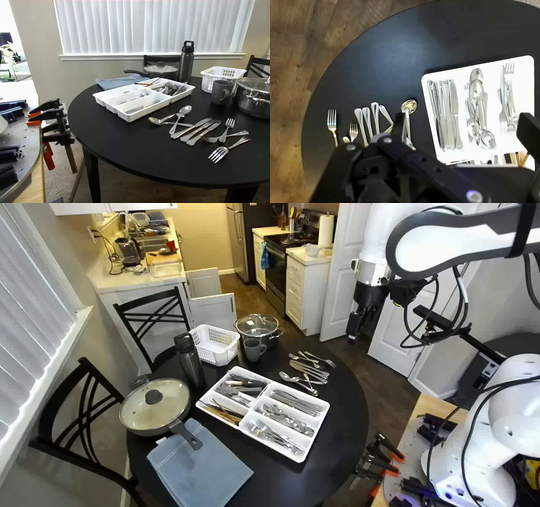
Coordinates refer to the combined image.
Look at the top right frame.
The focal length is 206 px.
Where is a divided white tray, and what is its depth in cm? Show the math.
Location: (522, 84)
Edges: (429, 125), (534, 106)
Span in pixels = √((534 − 429)² + (125 − 106)²) = 107 px
Actual span ≈ 30.8 cm
Depth = focal length × actual span / span in pixels = 206 × 30.8 / 107 = 59.3 cm
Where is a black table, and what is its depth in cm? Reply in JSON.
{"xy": [379, 70], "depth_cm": 57.9}
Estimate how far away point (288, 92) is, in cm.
143.0
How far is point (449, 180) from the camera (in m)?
0.077
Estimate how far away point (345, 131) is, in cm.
64.3
